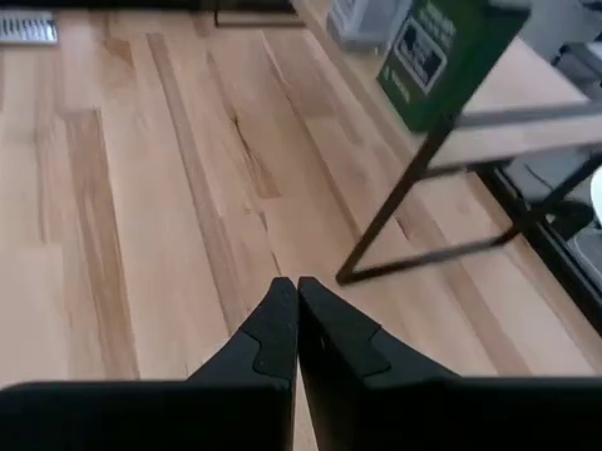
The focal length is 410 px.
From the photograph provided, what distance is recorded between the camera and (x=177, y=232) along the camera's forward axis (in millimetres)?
347

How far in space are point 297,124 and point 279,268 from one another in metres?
0.194

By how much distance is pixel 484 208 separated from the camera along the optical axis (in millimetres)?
473

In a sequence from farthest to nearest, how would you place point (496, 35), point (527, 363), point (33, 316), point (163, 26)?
point (163, 26)
point (527, 363)
point (33, 316)
point (496, 35)

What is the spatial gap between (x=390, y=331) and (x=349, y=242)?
8.9cm

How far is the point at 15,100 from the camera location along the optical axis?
0.383 meters

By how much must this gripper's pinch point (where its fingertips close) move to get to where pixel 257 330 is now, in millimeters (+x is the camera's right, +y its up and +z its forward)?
(-7, 0, -36)

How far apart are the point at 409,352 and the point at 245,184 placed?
0.344 meters

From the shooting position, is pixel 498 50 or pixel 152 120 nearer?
pixel 498 50

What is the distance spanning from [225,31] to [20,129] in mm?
300

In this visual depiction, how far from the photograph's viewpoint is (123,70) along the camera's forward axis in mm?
450

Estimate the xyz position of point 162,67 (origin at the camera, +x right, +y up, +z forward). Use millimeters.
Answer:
(-165, 188, 470)

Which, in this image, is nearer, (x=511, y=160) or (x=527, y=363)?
(x=511, y=160)

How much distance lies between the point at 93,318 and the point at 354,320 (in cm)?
26.7

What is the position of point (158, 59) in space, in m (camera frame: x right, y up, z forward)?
(-0.172, 0.201, 0.477)

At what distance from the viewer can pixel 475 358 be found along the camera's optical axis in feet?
1.171

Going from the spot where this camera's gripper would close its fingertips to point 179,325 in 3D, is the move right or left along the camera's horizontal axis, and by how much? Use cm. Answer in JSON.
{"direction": "left", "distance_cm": 9.1}

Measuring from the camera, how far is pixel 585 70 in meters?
2.678

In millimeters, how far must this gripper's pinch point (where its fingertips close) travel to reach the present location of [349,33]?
238

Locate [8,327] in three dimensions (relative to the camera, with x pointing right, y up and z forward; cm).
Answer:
(-20.5, -7.2, 26.5)

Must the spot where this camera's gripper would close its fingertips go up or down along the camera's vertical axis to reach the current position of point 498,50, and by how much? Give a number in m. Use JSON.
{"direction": "up", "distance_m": 0.110}

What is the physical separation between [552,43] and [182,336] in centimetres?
327.0

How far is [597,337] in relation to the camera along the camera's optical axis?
16.06 inches

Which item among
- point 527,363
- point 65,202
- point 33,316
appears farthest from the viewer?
point 527,363

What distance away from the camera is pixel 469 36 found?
21.5 cm

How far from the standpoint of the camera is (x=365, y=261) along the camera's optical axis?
385mm

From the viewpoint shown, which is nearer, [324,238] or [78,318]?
[78,318]
